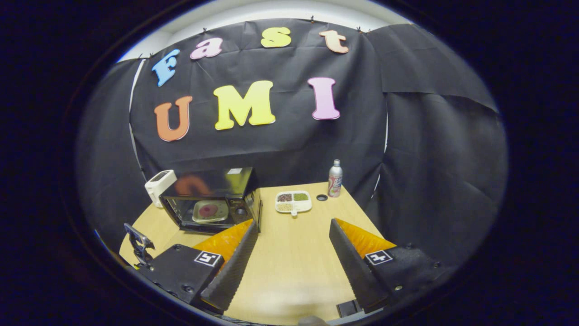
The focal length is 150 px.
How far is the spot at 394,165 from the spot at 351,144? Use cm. 30.3 centimetres
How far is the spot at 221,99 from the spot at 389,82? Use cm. 97.9 centimetres
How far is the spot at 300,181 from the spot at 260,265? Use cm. 55.5 centimetres
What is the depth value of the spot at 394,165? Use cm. 67.6 centimetres
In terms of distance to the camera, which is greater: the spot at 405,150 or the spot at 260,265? the spot at 405,150
